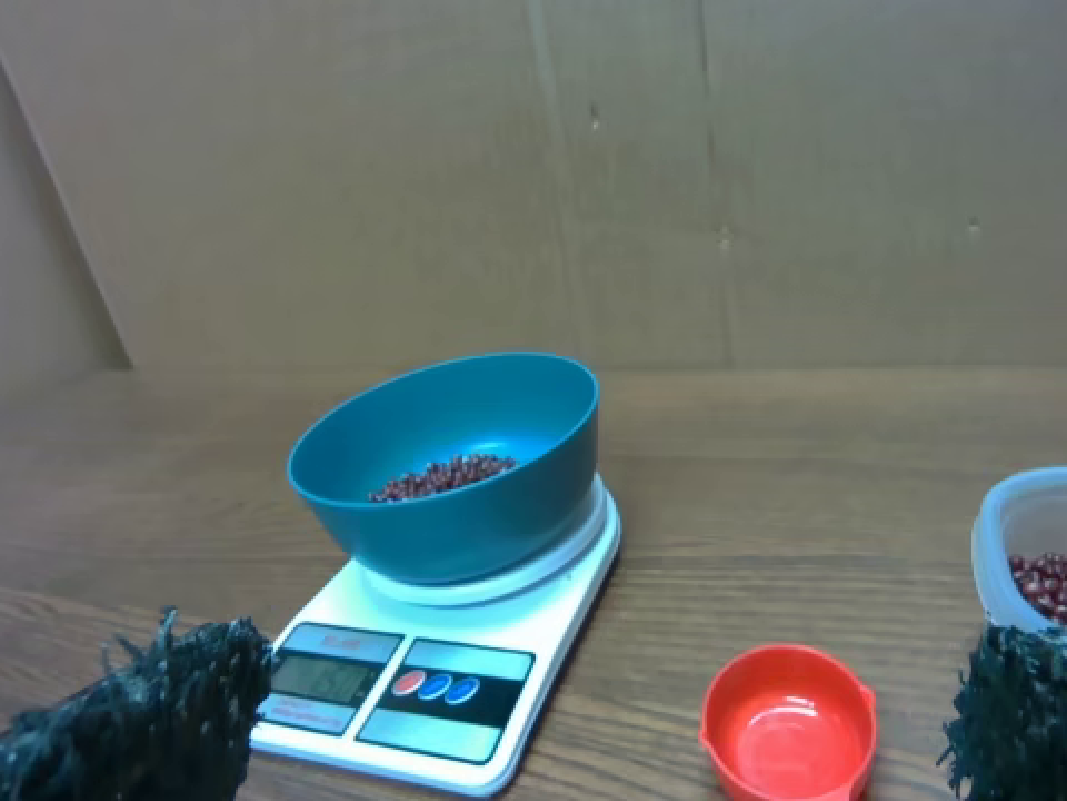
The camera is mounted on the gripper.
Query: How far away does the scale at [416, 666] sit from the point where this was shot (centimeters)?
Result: ~34.0 cm
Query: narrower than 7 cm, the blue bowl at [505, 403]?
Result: no
